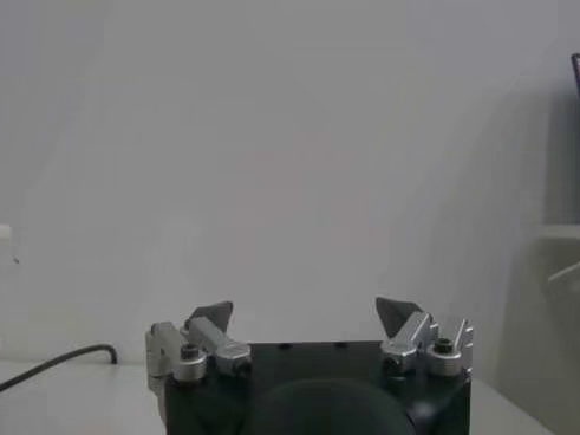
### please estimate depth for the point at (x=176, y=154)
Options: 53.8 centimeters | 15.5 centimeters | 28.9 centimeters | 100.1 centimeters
53.8 centimeters

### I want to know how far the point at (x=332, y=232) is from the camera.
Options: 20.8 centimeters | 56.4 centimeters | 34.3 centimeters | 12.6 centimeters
56.4 centimeters

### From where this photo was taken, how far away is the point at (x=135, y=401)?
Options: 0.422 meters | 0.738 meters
0.422 meters

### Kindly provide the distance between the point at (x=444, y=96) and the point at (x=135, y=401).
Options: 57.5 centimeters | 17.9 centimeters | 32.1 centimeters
57.5 centimeters

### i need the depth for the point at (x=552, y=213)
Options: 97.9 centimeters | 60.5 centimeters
60.5 centimeters

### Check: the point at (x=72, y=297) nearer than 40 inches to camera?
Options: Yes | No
Yes

